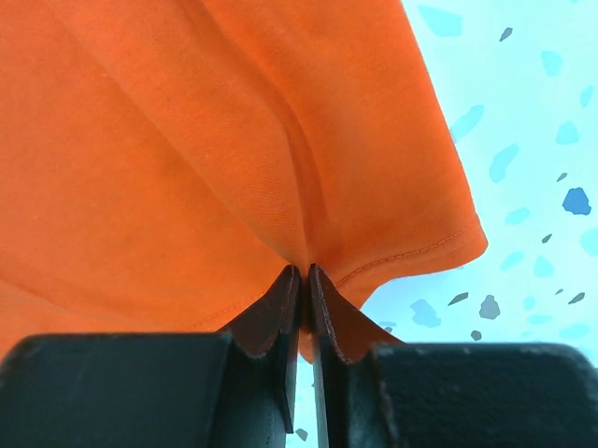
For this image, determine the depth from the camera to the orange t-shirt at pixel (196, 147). Judging by eye, the orange t-shirt is 0.145 metres from the camera.
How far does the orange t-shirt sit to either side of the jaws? The TCP must translate sideways to align with the orange t-shirt, by 0.042 metres to the left.
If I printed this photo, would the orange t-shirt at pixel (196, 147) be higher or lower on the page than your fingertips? In the photo, the orange t-shirt at pixel (196, 147) appears higher than the fingertips.
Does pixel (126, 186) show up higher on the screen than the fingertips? Yes.
